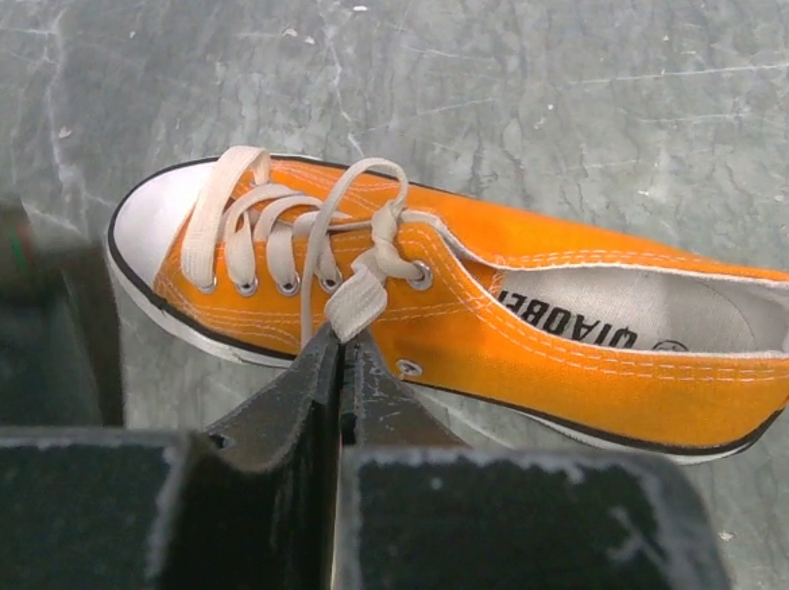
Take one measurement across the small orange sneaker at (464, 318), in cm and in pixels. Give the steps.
True size ≈ 6.0 cm
Edges: (448, 390), (492, 204)
Size in the image = √((492 − 448)² + (390 − 204)²) = 191 px
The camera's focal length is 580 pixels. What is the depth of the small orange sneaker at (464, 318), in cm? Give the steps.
Depth = focal length × true size / size in the image = 580 × 6.0 / 191 = 18.2 cm
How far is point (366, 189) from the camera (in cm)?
19.4
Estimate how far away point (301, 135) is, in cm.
28.6
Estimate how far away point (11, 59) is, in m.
0.40
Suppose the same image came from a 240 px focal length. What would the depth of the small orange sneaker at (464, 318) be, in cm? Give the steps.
Depth = focal length × true size / size in the image = 240 × 6.0 / 191 = 7.5 cm
